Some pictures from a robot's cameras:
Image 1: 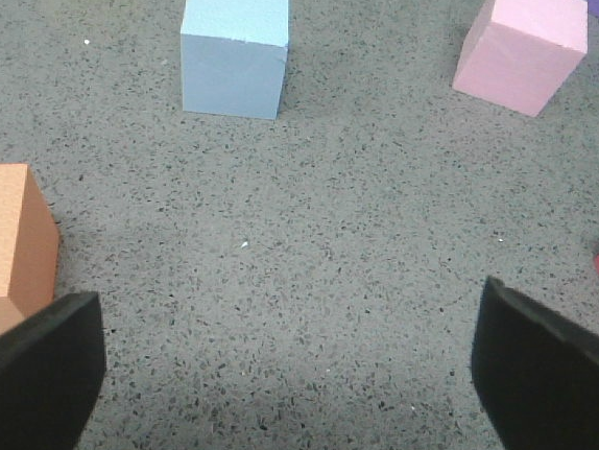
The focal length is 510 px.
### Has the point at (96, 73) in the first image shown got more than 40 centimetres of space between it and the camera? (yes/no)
No

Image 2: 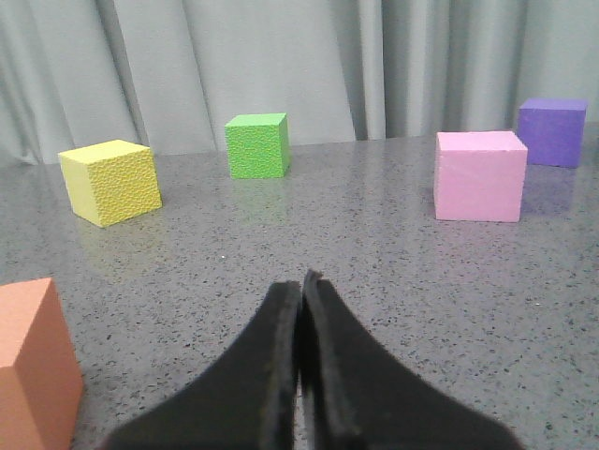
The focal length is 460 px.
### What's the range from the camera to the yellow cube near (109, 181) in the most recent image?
Somewhere near 40.2 centimetres.

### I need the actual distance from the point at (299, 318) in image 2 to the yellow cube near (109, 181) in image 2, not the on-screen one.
roughly 34.1 centimetres

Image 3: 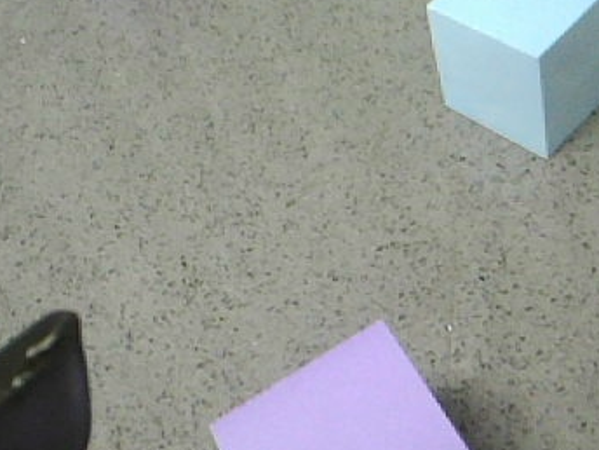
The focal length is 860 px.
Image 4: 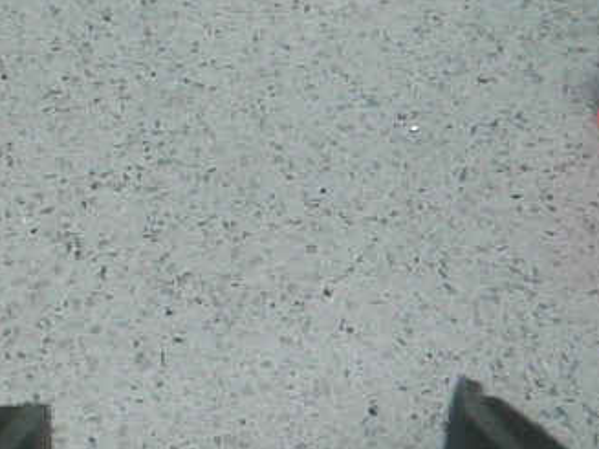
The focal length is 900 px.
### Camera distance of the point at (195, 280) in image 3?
I'd estimate 37.7 centimetres.

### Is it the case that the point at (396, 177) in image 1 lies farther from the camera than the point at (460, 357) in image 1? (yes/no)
Yes

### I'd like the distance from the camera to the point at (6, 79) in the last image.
25.3 centimetres or so.

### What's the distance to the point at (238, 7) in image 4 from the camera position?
Its depth is about 28.4 centimetres.

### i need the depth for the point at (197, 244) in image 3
Close to 38.8 centimetres.

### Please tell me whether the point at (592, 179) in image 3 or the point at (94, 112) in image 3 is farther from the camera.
The point at (94, 112) in image 3 is further.

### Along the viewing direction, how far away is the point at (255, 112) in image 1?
Depth: 32.2 centimetres.

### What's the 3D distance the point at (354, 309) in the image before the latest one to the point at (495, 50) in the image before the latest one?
Around 11.9 centimetres.

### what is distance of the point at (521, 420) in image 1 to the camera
It's roughly 8.6 centimetres from the lens.

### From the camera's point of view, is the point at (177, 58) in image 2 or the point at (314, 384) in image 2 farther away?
Looks like the point at (177, 58) in image 2.

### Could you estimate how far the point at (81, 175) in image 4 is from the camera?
Approximately 23.9 centimetres.

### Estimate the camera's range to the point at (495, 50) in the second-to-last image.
Around 33.8 centimetres.

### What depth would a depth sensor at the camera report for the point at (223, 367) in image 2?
The depth is 7.5 centimetres.

